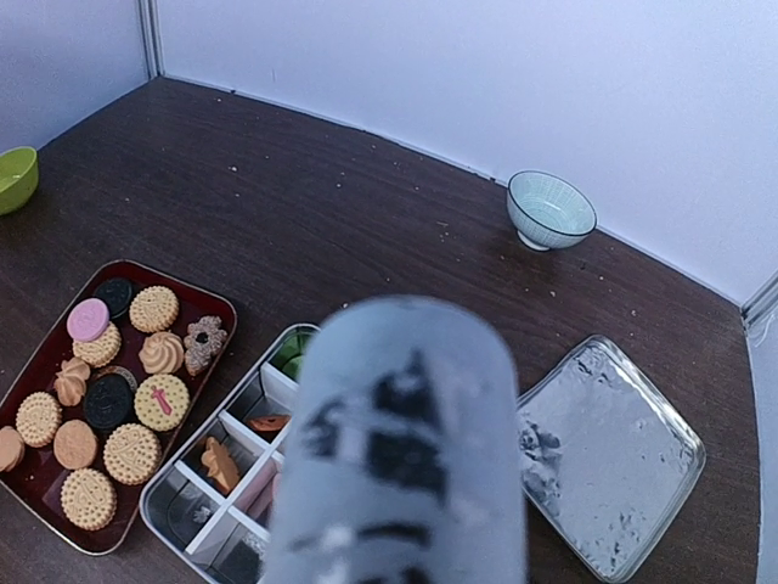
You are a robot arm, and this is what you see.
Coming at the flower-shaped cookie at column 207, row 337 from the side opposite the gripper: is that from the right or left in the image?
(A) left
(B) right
(A)
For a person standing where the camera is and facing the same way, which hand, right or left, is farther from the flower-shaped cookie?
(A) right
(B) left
(A)
